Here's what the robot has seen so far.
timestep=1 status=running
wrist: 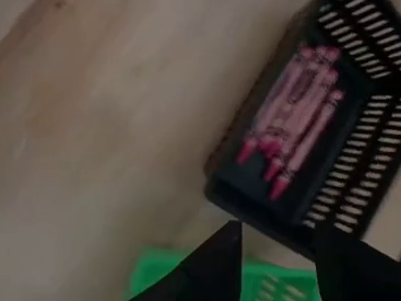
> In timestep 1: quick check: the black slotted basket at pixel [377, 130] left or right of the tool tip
Right
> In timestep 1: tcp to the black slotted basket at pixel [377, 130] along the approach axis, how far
6.1 inches
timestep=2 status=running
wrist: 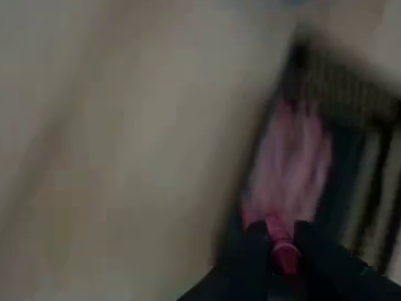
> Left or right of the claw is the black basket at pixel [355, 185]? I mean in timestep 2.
Right
